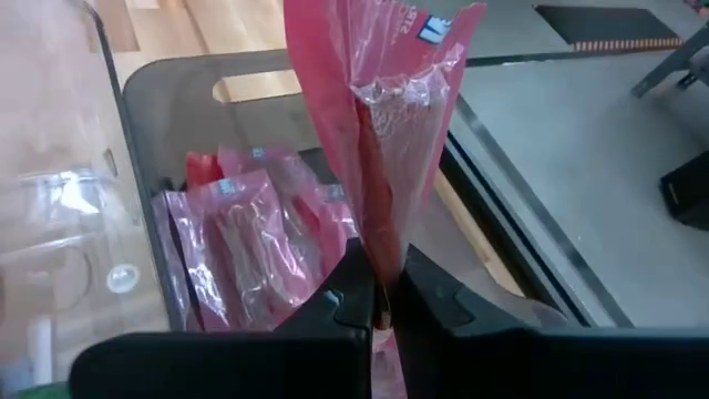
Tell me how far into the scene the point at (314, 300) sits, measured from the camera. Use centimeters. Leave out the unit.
6.8
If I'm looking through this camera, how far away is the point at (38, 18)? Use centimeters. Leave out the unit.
26.5
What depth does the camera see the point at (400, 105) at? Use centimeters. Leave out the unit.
8.2
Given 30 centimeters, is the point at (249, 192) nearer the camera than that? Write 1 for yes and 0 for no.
1
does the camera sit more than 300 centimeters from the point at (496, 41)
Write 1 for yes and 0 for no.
0
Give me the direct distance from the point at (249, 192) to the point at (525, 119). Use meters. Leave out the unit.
1.910
